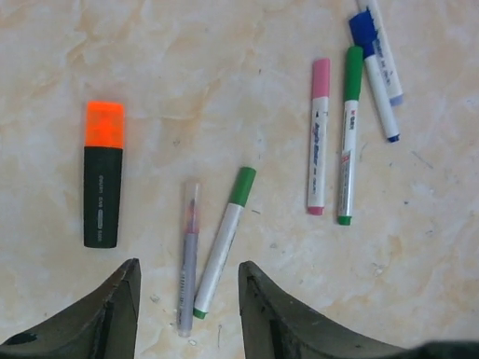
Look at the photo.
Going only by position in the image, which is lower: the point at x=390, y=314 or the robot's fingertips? the point at x=390, y=314
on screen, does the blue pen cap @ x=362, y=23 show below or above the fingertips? above
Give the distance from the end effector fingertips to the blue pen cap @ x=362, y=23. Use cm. 25.9
